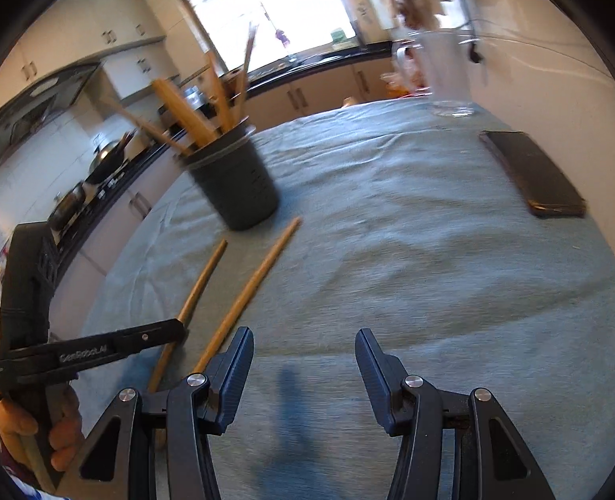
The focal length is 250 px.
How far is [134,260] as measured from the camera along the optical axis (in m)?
0.331

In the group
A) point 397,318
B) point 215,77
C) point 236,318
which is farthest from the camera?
point 215,77

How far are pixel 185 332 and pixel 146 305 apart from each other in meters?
0.097

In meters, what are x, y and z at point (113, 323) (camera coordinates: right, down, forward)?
(-0.263, 0.093, 0.241)

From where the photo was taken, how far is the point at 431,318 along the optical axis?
127 mm

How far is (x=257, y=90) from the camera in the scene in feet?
4.009

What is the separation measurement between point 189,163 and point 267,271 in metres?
0.125

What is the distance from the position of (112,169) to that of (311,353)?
1.546 metres

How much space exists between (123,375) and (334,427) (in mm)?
221

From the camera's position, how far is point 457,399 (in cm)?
6.4

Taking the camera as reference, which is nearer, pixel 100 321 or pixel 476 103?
pixel 100 321

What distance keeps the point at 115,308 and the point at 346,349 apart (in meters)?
0.324

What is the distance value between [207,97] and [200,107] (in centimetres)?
34.1

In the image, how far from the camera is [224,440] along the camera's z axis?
0.366ft

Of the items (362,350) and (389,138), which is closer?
(362,350)

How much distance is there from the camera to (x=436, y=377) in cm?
10.3

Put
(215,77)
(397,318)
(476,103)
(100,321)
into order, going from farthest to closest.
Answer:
(476,103), (100,321), (215,77), (397,318)

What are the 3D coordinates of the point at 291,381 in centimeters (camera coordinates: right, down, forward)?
(-0.9, 7.8, 13.0)

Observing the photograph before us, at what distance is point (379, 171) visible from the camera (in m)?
0.248

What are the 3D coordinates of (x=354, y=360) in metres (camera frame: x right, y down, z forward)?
(0.027, 0.062, 0.127)

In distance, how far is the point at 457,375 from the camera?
9.8 centimetres

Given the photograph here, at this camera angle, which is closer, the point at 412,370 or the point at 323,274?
the point at 412,370

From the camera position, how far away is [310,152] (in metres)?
0.340
